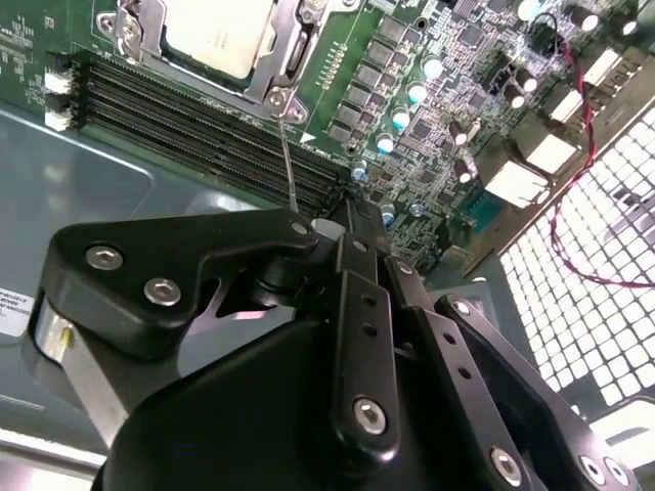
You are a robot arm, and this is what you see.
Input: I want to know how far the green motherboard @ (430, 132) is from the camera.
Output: 0.203 meters.
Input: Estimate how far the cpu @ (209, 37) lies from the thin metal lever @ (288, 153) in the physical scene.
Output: 0.065 meters.
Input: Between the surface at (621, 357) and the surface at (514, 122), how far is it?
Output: 0.118 meters.
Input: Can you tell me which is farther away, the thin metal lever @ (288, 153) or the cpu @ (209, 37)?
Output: The thin metal lever.
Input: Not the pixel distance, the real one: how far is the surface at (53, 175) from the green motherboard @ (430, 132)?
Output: 0.187 meters.
